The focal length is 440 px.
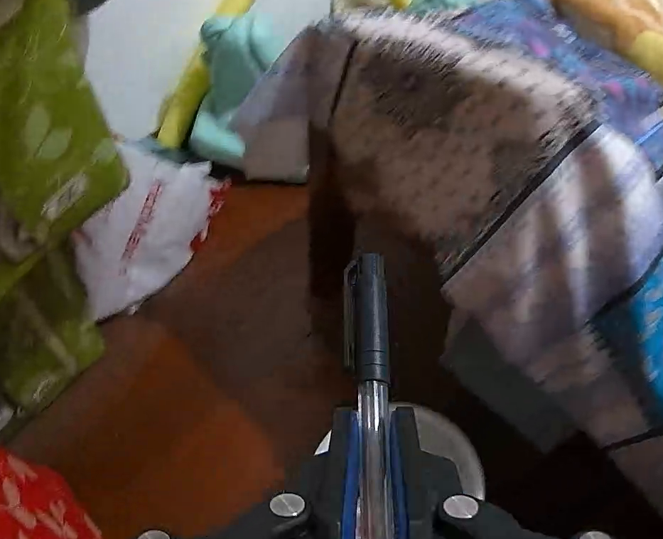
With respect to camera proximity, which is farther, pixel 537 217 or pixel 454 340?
pixel 454 340

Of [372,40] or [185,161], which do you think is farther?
[185,161]

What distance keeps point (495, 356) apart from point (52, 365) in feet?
2.290

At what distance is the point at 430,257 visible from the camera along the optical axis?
39.9cm

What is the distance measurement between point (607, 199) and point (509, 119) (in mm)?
96

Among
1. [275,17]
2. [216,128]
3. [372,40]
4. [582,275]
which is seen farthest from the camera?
[275,17]

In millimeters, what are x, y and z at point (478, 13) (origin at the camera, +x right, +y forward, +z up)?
(150, 396, 282)

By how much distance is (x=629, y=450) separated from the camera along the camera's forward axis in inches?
11.62

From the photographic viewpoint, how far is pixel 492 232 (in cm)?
32.4

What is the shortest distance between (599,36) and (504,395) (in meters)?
0.619

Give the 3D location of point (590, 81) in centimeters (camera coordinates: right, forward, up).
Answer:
(21.9, 30.7, 17.1)

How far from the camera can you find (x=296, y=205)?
0.919m

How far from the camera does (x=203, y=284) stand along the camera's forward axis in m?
0.787

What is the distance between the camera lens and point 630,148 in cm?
27.5

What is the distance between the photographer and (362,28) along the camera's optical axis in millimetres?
363

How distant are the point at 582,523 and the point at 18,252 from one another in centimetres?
85.4

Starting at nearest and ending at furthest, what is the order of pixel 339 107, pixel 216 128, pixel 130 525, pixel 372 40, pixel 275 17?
pixel 372 40 < pixel 339 107 < pixel 130 525 < pixel 216 128 < pixel 275 17

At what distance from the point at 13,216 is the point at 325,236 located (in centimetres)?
41.2

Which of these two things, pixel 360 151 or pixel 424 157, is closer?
pixel 424 157

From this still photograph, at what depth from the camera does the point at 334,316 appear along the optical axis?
75.4 cm

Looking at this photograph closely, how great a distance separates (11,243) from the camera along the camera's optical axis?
1.257ft

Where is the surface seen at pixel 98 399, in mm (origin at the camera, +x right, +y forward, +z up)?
(-400, 640, -206)

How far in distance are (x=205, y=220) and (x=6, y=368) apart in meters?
0.458
